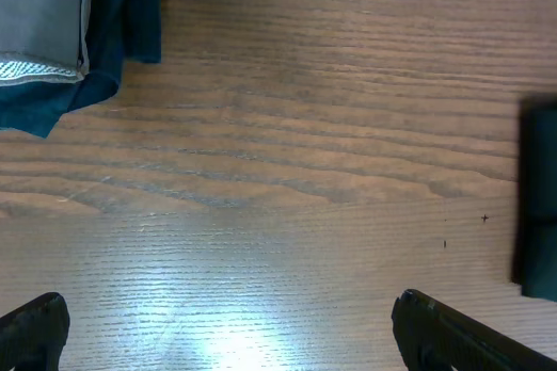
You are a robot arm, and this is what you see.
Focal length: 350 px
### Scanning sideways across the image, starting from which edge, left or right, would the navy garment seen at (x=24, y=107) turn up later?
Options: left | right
right

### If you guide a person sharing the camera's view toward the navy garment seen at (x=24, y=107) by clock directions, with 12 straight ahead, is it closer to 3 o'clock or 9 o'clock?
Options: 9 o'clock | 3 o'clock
9 o'clock

